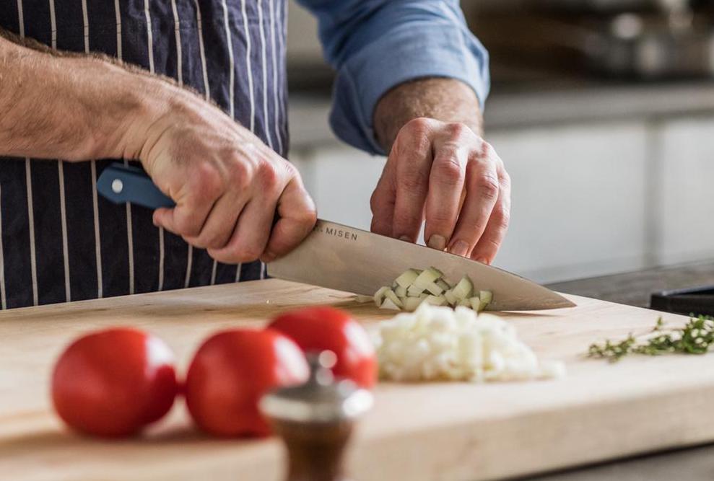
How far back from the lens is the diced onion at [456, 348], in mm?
937 millimeters

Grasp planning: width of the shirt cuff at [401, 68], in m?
0.094 meters

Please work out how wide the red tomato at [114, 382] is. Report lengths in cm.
6.0 centimeters

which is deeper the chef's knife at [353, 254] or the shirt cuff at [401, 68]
the shirt cuff

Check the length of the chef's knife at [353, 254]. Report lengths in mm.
320 millimeters

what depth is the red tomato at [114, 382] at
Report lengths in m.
0.837 meters

